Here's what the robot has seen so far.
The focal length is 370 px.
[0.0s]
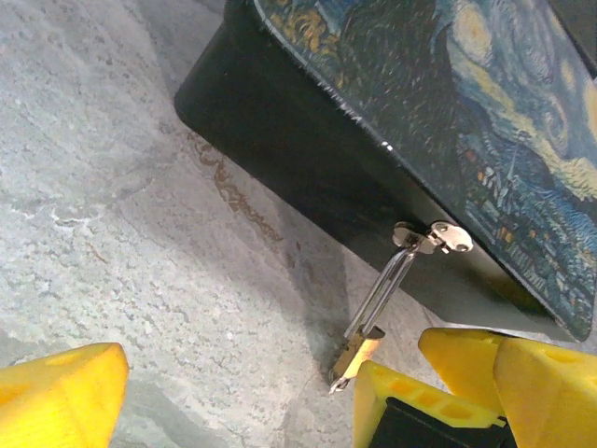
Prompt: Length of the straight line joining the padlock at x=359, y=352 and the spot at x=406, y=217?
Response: 3.1in

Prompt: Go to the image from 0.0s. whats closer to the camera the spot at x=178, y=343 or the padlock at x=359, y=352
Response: The spot at x=178, y=343

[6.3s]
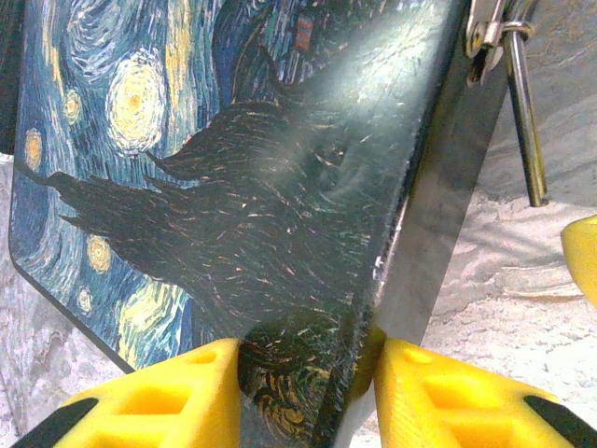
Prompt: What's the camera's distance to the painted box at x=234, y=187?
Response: 3.6in

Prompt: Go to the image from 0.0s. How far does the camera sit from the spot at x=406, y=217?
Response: 6.3in

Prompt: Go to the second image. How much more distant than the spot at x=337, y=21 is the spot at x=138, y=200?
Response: 1.6in

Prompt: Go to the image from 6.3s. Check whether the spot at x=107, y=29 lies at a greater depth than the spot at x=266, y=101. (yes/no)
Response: Yes

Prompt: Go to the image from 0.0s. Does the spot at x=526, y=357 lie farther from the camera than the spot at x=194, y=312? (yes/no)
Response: No

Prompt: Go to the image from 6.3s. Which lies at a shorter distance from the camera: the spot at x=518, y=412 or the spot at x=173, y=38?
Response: The spot at x=518, y=412

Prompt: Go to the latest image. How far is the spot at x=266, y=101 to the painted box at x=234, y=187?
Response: 0.9in

